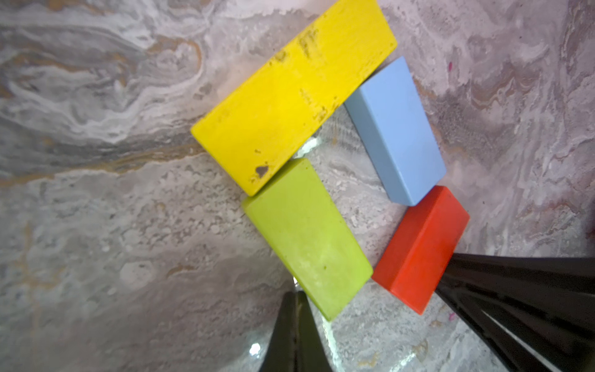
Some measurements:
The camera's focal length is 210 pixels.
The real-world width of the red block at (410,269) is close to 3 cm.
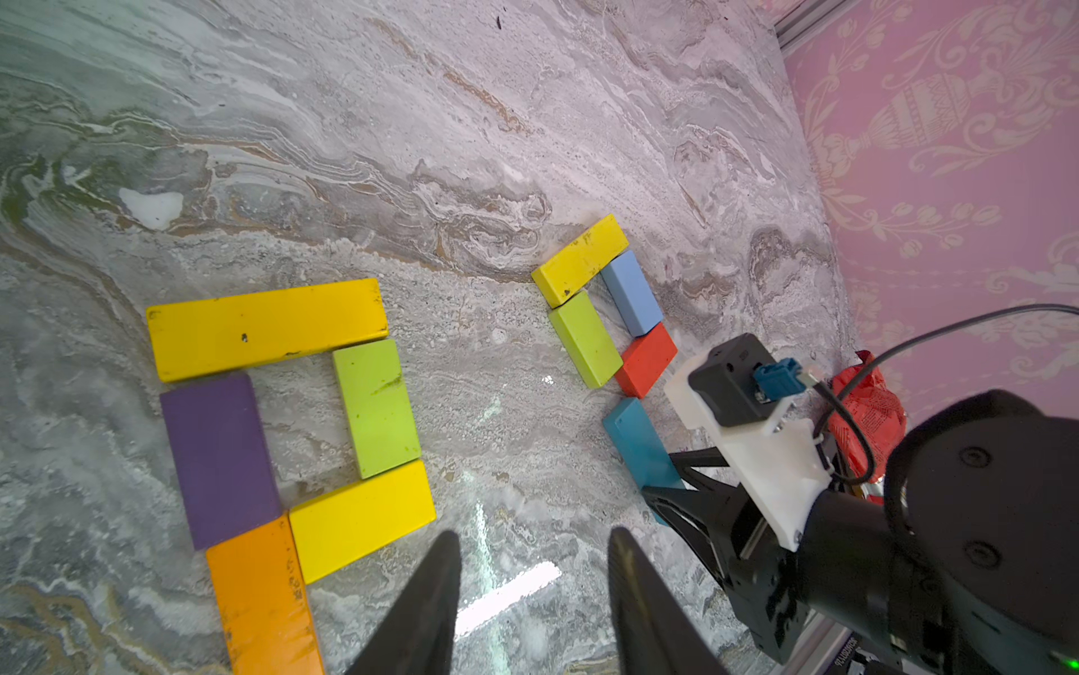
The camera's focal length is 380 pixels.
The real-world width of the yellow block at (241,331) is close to 3 cm.
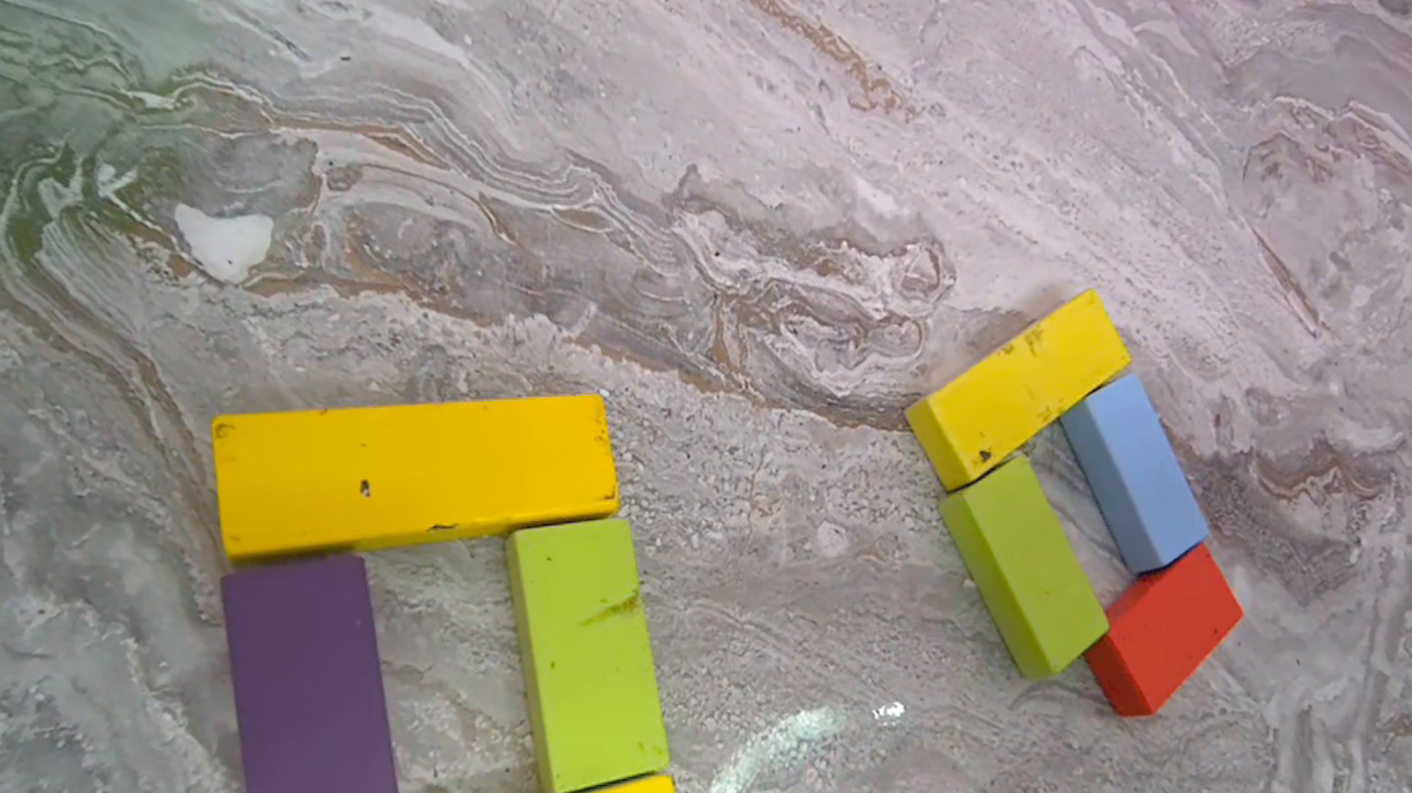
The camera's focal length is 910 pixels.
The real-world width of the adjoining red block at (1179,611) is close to 4 cm.
